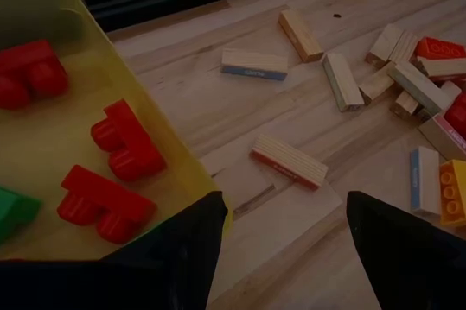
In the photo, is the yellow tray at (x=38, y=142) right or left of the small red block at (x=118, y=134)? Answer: left
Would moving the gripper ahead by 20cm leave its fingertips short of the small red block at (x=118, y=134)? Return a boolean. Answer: false
